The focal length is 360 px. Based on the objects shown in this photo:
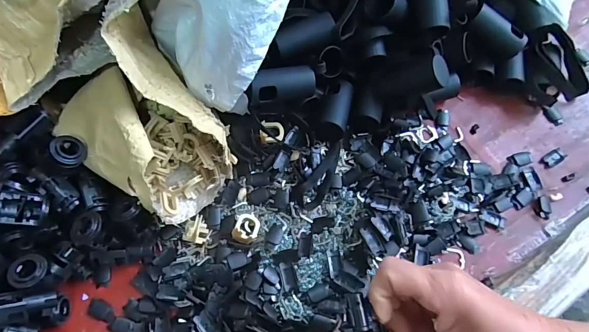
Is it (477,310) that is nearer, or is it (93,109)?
(477,310)

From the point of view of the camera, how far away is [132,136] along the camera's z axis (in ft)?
0.917

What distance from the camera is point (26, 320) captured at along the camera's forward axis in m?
0.266

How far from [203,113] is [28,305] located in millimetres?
201

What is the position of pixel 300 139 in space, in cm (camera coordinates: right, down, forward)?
(0.5, -2.7, 36.6)

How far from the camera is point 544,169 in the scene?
0.383 meters

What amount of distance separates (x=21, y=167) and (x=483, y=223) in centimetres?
42.8

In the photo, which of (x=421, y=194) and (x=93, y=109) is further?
(x=421, y=194)

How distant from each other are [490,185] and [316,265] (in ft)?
0.631

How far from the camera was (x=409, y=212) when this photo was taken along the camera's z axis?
1.118 ft

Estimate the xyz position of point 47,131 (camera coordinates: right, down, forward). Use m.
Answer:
(-0.224, -0.032, 0.311)

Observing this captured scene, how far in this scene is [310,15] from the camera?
0.350 metres

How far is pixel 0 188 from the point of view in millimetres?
278

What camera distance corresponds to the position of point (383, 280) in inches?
9.10

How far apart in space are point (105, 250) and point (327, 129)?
23.6cm

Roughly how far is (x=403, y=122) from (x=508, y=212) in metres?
0.131

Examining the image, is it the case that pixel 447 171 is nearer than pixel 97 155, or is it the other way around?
pixel 97 155

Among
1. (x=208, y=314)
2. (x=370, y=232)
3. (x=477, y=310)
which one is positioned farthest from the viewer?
(x=370, y=232)

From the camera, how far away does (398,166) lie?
361 mm

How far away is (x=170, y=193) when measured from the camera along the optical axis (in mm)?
328

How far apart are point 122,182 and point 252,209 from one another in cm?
12.0

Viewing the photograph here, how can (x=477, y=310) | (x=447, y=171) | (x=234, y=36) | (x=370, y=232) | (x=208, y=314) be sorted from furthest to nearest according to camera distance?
(x=447, y=171) > (x=370, y=232) > (x=208, y=314) > (x=234, y=36) > (x=477, y=310)

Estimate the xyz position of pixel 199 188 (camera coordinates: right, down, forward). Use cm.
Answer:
(-9.2, 2.2, 34.1)
